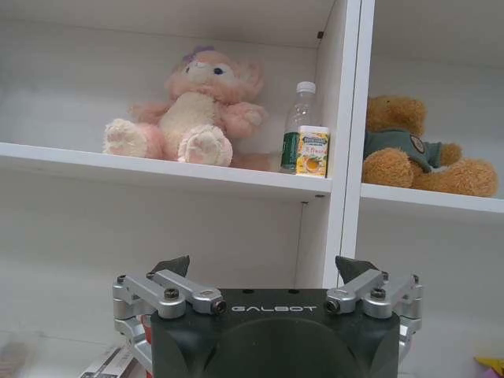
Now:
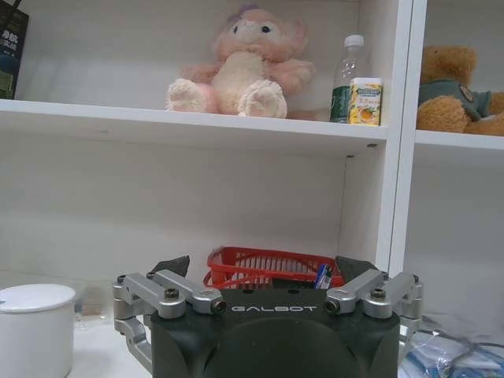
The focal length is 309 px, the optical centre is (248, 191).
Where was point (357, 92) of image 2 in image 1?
[304, 140]
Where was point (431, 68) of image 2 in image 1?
[383, 118]
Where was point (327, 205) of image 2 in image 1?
[282, 252]
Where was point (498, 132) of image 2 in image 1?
[446, 186]
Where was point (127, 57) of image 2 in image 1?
[79, 91]
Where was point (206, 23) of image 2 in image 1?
[163, 60]
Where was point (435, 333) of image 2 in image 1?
out of view
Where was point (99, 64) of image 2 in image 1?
[48, 96]
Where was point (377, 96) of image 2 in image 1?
[324, 145]
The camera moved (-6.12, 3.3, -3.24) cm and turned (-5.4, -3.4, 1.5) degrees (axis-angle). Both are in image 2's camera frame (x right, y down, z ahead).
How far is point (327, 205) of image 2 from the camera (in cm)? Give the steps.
In image 1: (282, 252)
Lens distortion: small
Corrected for the turn = (282, 252) rotated by (5.4, 3.4, -1.5) degrees = (301, 221)
Disparity in x = 301 - 327 = -26 px
Pixels from centre = 301 - 248 = 53 px
Depth = (focal length * move right - pixels from centre * move ahead) / disparity = (309 * (-6.12) - 53 * (-3.24)) / (-26) = (-1891.08 - (-171.72)) / (-26) = -1719.36 / (-26) = 66.1 cm
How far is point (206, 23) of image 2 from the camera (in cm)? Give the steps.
In image 1: (163, 60)
Lens distortion: small
Corrected for the turn = (163, 60) rotated by (5.4, 3.4, -1.5) degrees = (175, 29)
Disparity in x = 175 - 206 = -31 px
Pixels from centre = 175 - 248 = -73 px
Depth = (focal length * move right - pixels from centre * move ahead) / disparity = (309 * (-6.12) - (-73) * (-3.24)) / (-31) = (-1891.08 - 236.52) / (-31) = -2127.6 / (-31) = 68.6 cm
